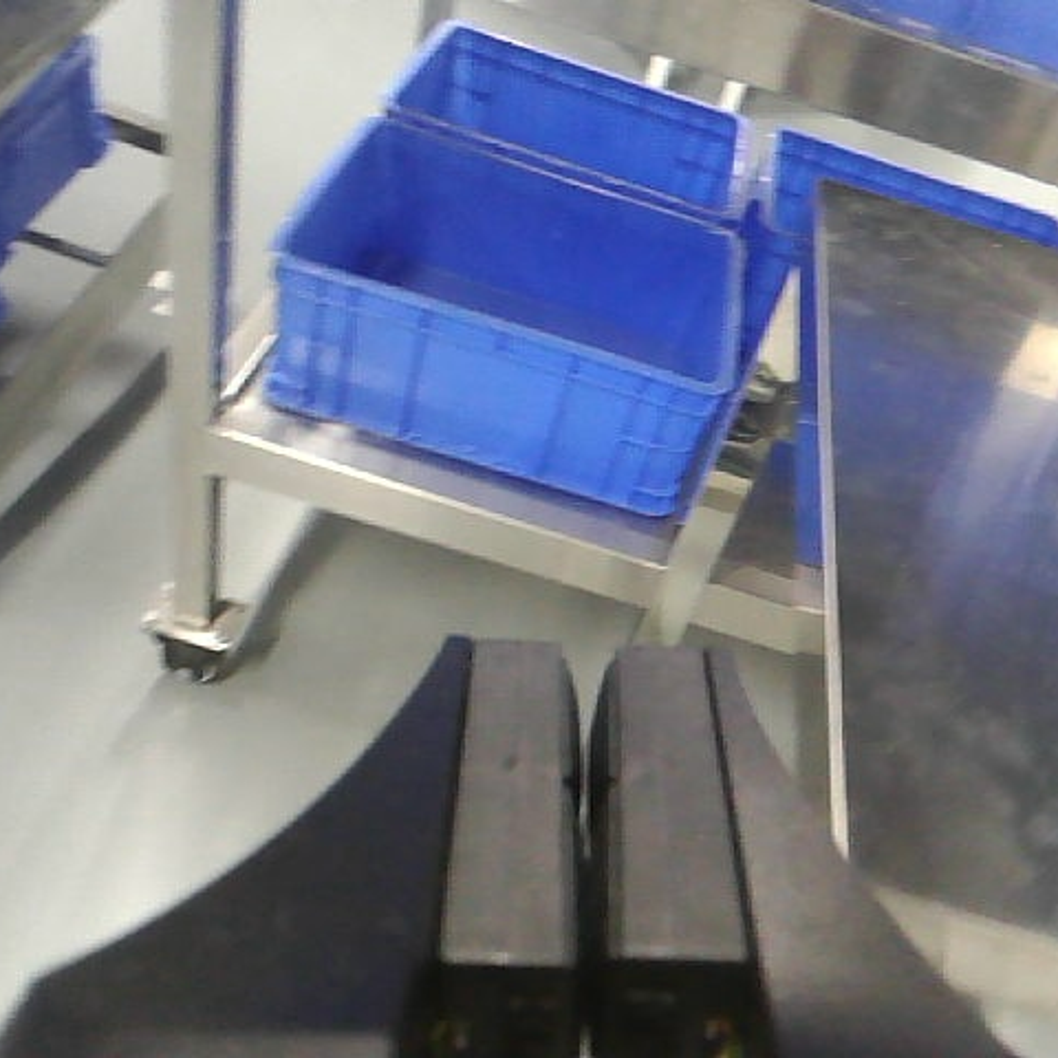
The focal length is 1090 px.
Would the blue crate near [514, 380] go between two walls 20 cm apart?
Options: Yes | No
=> No
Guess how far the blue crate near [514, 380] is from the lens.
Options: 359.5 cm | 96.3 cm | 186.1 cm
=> 96.3 cm
